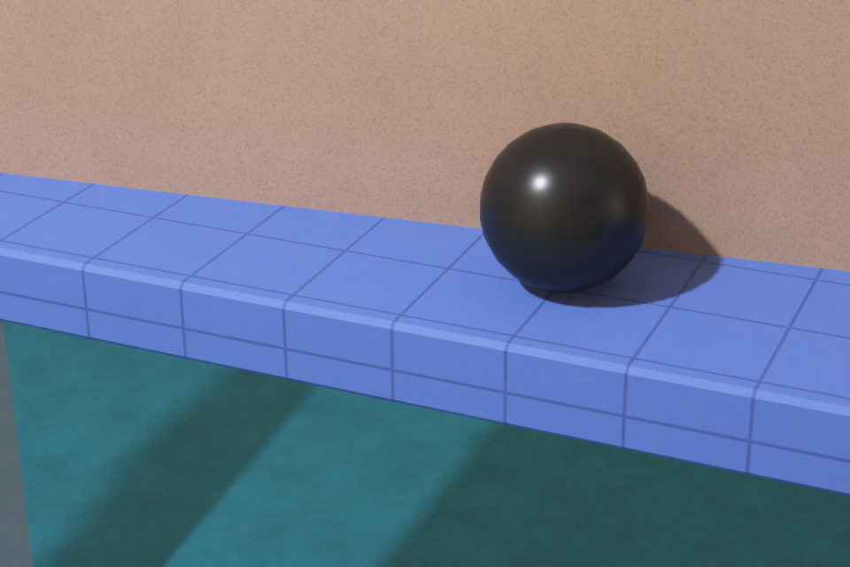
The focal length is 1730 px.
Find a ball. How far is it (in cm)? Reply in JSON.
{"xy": [564, 207], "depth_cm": 55.0}
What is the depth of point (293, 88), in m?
0.64
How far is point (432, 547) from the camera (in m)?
1.75
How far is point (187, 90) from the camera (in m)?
0.65
